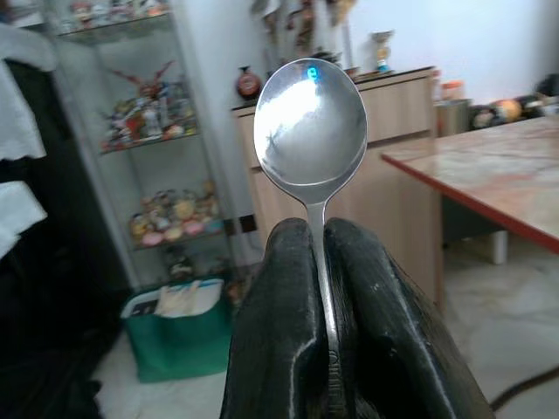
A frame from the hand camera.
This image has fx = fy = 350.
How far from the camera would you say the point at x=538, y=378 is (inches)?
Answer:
33.6 in
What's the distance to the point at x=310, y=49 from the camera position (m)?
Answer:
1.299 m
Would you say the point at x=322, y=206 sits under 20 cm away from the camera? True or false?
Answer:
True
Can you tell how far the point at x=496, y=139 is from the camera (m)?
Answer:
0.886 m
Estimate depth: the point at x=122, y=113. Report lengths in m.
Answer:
1.254 m
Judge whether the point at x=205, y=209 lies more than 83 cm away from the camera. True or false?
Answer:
True
